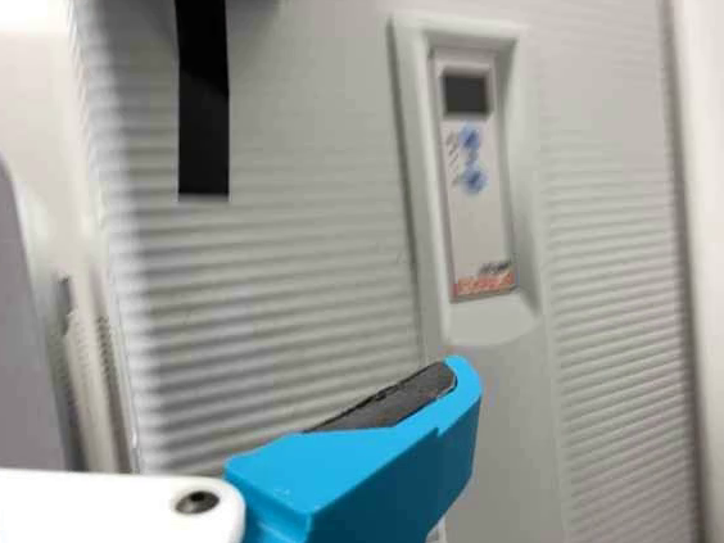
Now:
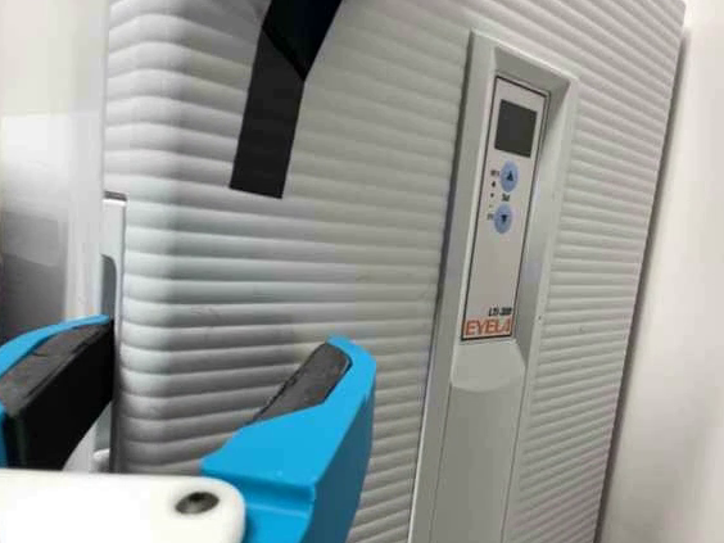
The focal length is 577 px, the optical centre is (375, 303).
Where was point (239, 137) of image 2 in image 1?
[178, 155]
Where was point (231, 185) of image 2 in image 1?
[179, 196]
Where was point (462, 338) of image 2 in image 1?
[453, 298]
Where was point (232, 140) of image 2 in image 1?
[173, 158]
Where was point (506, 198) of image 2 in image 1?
[472, 159]
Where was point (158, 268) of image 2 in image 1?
[128, 277]
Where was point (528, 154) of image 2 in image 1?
[487, 114]
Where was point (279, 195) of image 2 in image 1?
[226, 199]
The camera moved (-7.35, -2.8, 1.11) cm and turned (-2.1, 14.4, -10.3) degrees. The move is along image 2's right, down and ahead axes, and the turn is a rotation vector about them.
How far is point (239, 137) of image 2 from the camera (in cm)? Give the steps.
Same point in image 1: (178, 155)
Lens distortion: small
Without the rotation = (178, 155) rotated by (2.1, -14.4, 10.3) degrees = (32, 60)
Shift in x = 32 − 239 = -207 px
Pixels from centre = 32 − 375 = -343 px
Depth = (focal length × move right − pixels from centre × move ahead) / shift = (577 × (-7.35) − (-343) × 1.11) / (-207) = (-4240.95 − (-380.73)) / (-207) = -3860.22 / (-207) = 18.6 cm
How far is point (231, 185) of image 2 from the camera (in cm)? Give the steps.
Same point in image 1: (179, 196)
Lens distortion: small
Without the rotation = (179, 196) rotated by (2.1, -14.4, 10.3) degrees = (25, 107)
Shift in x = 25 − 231 = -206 px
Pixels from centre = 25 − 375 = -350 px
Depth = (focal length × move right − pixels from centre × move ahead) / shift = (577 × (-7.35) − (-350) × 1.11) / (-206) = (-4240.95 − (-388.5)) / (-206) = -3852.45 / (-206) = 18.7 cm
